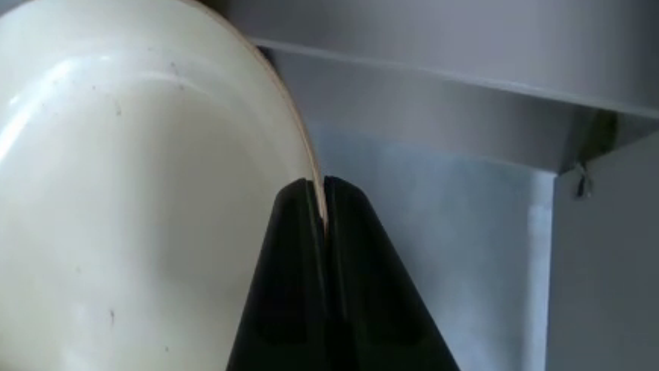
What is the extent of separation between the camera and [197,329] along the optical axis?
169 millimetres

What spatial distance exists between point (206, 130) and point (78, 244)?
6.5cm

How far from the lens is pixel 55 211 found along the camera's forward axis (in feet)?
0.577

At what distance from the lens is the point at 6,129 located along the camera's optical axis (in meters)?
0.173

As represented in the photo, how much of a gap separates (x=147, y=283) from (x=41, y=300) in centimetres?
4.2

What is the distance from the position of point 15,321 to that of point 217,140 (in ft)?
0.331

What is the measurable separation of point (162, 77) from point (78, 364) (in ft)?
0.357

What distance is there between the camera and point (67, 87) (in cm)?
17.3

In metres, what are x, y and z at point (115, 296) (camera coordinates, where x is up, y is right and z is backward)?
(-0.041, -0.078, -0.174)

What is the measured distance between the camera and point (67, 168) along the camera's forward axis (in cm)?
17.6

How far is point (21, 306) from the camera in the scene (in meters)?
0.172

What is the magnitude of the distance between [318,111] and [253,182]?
0.581 metres

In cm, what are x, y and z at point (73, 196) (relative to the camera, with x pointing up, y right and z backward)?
(-0.4, -9.5, -17.6)

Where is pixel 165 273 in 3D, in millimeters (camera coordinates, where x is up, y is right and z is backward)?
(-31, -59, -172)

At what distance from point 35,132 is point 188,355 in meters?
0.100

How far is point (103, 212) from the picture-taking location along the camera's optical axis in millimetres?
175

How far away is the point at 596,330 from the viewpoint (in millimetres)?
479

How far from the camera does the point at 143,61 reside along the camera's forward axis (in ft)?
0.549
